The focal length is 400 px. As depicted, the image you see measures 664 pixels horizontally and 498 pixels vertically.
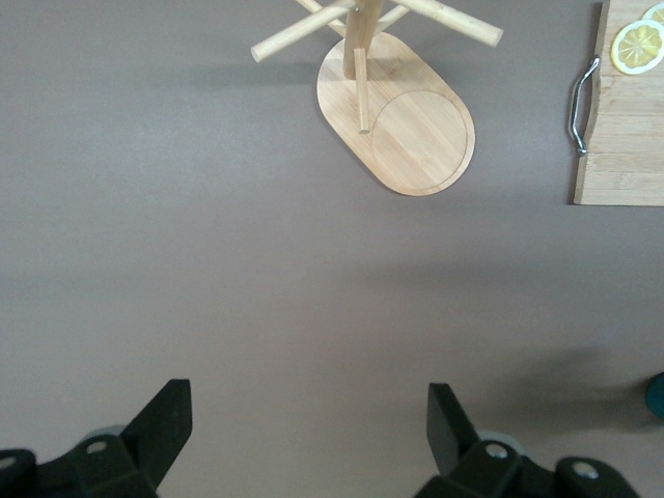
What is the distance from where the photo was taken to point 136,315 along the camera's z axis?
55.2cm

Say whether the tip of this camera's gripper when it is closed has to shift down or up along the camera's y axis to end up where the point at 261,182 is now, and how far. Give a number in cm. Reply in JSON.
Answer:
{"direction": "up", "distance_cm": 15.4}

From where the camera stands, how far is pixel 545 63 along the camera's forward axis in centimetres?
49.0

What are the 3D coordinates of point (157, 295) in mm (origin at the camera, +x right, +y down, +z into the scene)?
(-243, 57, 546)

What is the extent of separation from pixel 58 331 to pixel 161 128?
31.9 cm

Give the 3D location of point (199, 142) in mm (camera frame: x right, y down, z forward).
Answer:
(-171, -140, 506)

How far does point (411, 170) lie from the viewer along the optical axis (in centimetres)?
50.6

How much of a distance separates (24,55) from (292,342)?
488 millimetres

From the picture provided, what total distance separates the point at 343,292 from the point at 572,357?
1.122 feet

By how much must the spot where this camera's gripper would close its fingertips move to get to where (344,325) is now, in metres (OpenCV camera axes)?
(0.024, 0.037, 0.394)

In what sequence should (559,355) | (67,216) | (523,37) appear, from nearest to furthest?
(523,37) < (67,216) < (559,355)

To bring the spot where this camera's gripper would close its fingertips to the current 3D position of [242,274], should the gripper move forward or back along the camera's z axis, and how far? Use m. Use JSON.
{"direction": "forward", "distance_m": 0.377}

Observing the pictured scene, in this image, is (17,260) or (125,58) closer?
(125,58)

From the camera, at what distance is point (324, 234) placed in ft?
1.74

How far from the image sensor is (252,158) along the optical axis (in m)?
0.51

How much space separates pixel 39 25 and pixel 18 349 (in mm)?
425

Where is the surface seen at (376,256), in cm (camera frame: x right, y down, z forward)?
(5.4, 0.5, 53.8)

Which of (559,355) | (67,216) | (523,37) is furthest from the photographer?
(559,355)

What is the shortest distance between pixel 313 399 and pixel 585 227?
44.3 centimetres

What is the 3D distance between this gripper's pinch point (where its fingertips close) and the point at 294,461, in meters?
0.51

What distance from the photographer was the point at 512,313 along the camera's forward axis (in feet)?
1.83

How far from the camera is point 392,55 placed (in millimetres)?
478

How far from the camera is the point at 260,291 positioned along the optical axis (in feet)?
1.79

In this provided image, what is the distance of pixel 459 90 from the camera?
1.627ft

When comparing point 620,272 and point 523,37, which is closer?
point 523,37

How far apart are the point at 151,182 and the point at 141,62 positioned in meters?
0.14

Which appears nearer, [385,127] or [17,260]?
[385,127]
